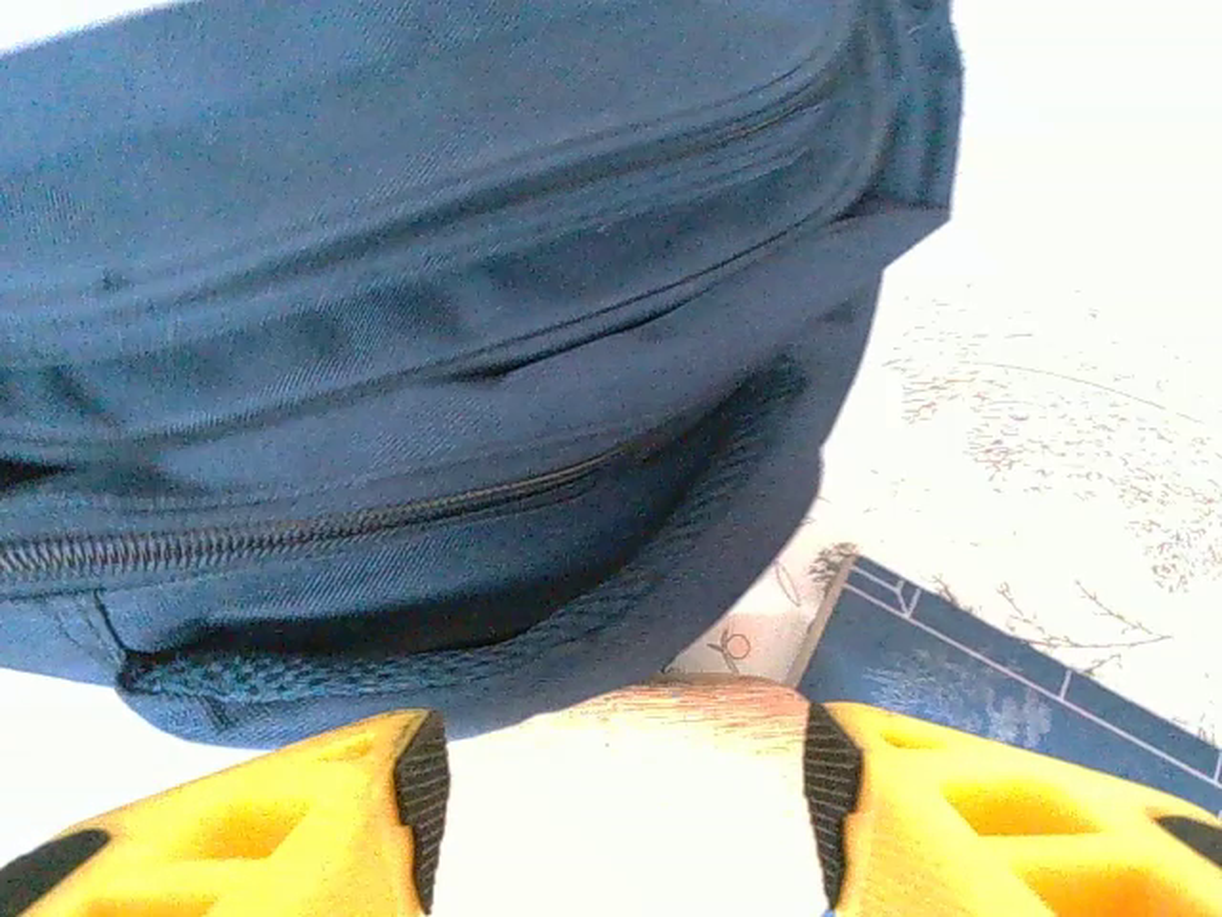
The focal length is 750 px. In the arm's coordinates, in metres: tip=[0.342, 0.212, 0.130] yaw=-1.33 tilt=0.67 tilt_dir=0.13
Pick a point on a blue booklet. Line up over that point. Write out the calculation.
Blue booklet: at (898, 648)
Where the gripper would land: (593, 689)
Offset right in the picture ≈ 0.085 m
Offset up in the picture ≈ 0.007 m
Picture right, in the arm's axes = (cos(yaw), sin(yaw)) = (cos(-1.33), sin(-1.33)) = (0.238, -0.971)
Picture up, in the arm's axes = (-sin(yaw), cos(yaw)) = (0.971, 0.238)
Move = offset right × picture right + offset up × picture up = 0.085 × (0.238, -0.971) + 0.007 × (0.971, 0.238) = (0.027, -0.081) m
New position = tip + move = (0.342, 0.212) + (0.027, -0.081) = (0.369, 0.131) m
Distance to move = √(0.027² + (-0.081)²) = 0.085 m
Lined up before moving (within 0.02 m)? 0.085 ≥ 0.02, so no
